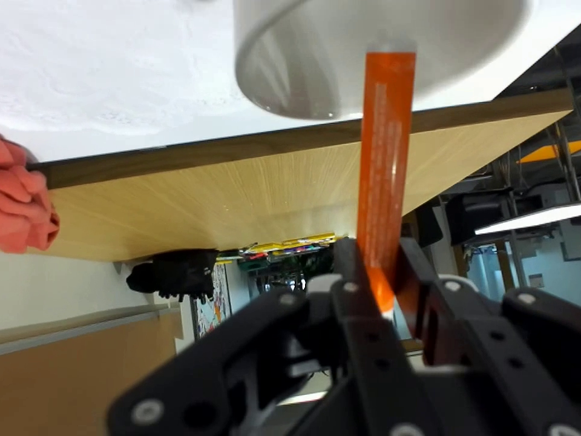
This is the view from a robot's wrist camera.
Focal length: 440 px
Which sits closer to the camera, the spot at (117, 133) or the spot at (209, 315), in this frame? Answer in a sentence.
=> That's the spot at (117, 133).
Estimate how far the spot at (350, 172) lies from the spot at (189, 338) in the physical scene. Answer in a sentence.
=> It comes to 1.65 meters.
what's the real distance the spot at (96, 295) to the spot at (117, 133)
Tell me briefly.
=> Estimated: 0.96 meters.
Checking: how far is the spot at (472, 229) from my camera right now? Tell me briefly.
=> 3.68 meters from the camera.
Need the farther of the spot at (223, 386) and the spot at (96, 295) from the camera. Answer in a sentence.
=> That would be the spot at (96, 295).
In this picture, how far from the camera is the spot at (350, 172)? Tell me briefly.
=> About 0.68 meters from the camera.
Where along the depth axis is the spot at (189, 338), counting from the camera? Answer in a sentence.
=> The depth is 2.09 meters.
